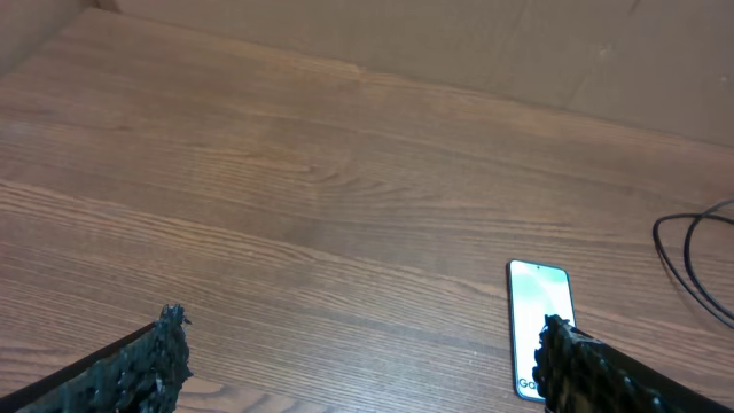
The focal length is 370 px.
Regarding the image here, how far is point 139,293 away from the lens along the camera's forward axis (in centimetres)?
39.0

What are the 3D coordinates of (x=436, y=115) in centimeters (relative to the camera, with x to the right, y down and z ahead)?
(11.2, -15.0, 61.1)

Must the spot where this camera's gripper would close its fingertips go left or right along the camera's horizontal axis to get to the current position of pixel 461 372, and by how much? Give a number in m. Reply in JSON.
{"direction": "right", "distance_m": 0.099}

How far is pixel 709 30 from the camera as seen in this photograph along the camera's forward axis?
53.2 centimetres

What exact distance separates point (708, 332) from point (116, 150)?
0.78 m

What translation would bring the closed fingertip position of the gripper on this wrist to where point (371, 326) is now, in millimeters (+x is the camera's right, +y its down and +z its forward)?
(4, 95, 307)

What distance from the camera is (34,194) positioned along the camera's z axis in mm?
439

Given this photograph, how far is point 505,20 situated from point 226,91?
444 millimetres

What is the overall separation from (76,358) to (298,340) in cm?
20.8

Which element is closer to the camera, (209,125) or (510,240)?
(510,240)

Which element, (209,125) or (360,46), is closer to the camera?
(209,125)

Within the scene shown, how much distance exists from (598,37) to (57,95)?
0.80 m

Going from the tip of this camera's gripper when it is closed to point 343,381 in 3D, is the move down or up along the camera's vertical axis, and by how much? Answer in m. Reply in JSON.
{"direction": "down", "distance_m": 0.139}

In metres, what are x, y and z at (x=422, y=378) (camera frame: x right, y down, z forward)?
(0.056, 0.175, 0.380)

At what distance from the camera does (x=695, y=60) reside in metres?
0.57

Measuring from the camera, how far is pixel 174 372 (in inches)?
3.55

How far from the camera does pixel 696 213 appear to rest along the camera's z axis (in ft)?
1.84

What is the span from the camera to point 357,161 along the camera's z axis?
53.3 centimetres

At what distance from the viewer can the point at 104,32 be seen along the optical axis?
62.5 centimetres

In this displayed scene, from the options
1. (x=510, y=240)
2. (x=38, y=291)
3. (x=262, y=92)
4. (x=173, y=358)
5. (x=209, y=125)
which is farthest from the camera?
(x=262, y=92)

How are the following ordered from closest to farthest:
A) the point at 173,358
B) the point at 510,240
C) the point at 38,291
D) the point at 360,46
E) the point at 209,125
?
the point at 173,358 → the point at 38,291 → the point at 510,240 → the point at 209,125 → the point at 360,46

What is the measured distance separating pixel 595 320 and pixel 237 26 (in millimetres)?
699

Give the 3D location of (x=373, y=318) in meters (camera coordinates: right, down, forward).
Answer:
(0.006, 0.122, 0.408)

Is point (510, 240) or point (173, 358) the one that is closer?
point (173, 358)

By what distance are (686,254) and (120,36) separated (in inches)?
36.93

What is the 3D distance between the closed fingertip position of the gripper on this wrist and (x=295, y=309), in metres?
0.33

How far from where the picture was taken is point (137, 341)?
0.08 metres
